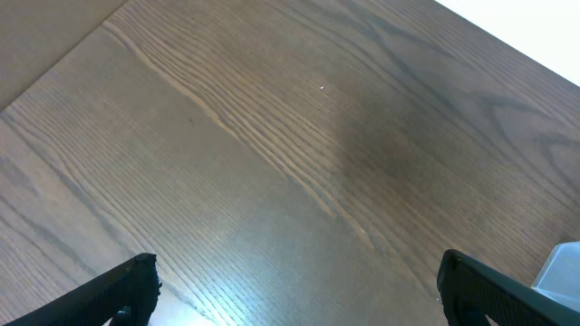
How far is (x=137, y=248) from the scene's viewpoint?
1.176ft

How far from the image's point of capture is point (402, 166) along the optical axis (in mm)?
381

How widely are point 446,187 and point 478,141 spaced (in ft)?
0.262

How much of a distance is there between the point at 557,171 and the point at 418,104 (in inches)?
7.69

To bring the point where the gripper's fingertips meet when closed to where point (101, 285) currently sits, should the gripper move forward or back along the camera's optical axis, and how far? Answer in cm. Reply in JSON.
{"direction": "back", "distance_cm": 2.5}

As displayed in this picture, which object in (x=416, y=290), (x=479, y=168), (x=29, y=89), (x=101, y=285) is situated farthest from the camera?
(x=29, y=89)

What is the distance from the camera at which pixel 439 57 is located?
420 millimetres

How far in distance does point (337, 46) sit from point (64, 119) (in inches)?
15.57

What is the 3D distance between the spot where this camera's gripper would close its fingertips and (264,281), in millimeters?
276

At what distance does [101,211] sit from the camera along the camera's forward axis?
370 mm

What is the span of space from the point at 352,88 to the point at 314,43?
0.091m

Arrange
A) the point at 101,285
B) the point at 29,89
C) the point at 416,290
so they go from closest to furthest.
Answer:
the point at 101,285 → the point at 416,290 → the point at 29,89

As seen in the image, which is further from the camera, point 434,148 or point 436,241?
point 434,148

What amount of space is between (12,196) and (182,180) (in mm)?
221

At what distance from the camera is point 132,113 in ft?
1.320

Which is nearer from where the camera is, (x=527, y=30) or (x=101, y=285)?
(x=101, y=285)

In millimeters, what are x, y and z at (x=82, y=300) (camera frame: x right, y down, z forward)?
(-46, 30, 64)

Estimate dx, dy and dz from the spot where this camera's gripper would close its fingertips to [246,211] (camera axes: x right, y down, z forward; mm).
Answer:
(-56, 26, 273)

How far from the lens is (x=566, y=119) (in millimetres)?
393

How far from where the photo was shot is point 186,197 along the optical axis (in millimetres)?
374

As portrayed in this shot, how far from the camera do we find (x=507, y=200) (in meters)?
0.368

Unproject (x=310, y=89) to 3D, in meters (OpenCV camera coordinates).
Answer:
(0.026, -0.103, 0.409)

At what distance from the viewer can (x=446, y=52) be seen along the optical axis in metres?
0.421

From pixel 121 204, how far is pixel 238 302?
19.2cm

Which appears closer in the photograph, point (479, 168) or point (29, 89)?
point (479, 168)

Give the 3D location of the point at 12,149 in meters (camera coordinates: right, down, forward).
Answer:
(-0.376, -0.018, 0.391)

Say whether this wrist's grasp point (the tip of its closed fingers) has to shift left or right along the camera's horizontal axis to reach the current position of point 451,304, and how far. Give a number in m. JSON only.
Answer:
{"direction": "right", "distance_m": 0.049}
